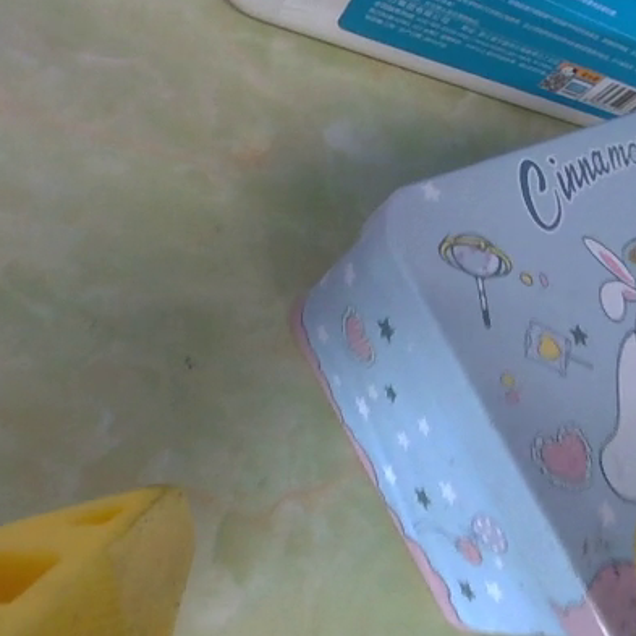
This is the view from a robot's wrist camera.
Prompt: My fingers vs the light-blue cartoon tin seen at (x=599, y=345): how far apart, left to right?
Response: Estimate: 51 millimetres to the right.

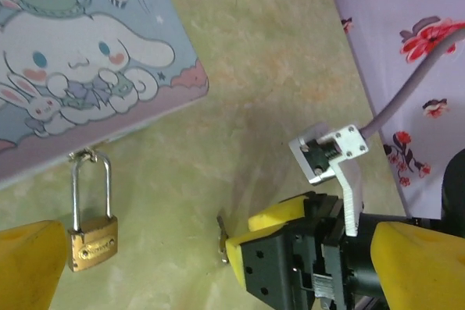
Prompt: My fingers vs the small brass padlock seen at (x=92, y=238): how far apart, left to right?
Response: Estimate: 76 millimetres to the left.

